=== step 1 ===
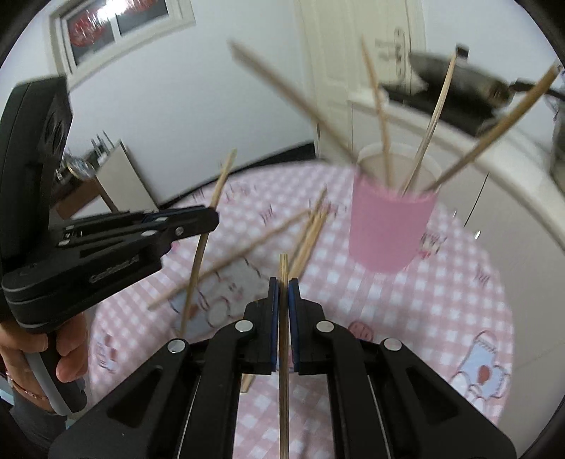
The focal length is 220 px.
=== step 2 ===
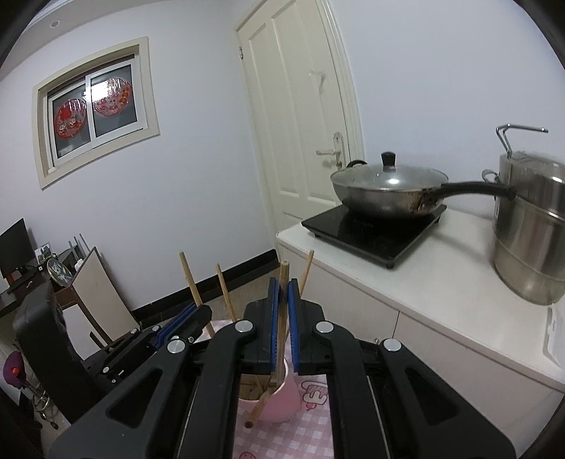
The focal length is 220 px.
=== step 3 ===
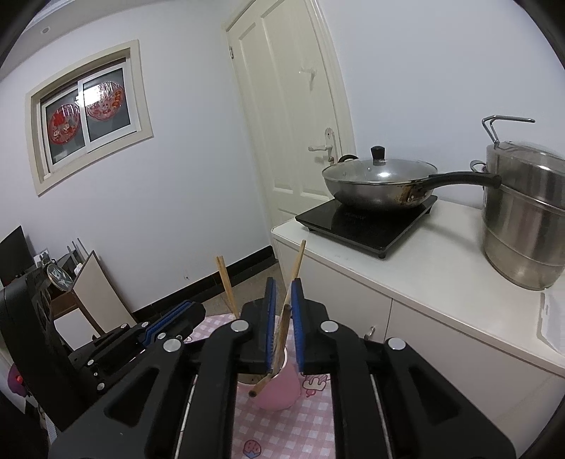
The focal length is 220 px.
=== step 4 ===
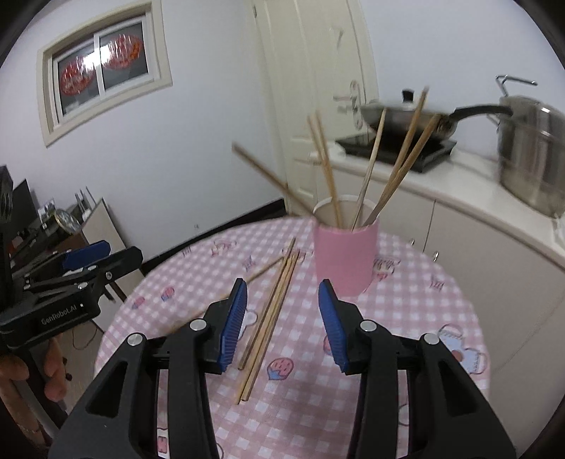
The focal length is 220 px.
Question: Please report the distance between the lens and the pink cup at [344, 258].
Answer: About 236 mm from the camera.

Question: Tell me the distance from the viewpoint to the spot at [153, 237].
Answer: That's 1467 mm.

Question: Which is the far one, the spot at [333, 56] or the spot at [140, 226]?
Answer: The spot at [140, 226] is further.

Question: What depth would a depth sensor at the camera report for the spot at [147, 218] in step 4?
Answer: The depth is 1389 mm.

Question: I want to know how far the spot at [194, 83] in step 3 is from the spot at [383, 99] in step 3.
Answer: Close to 1326 mm.

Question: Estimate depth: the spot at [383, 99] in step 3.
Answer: That's 625 mm.

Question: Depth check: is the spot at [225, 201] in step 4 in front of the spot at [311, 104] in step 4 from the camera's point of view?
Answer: Nope.

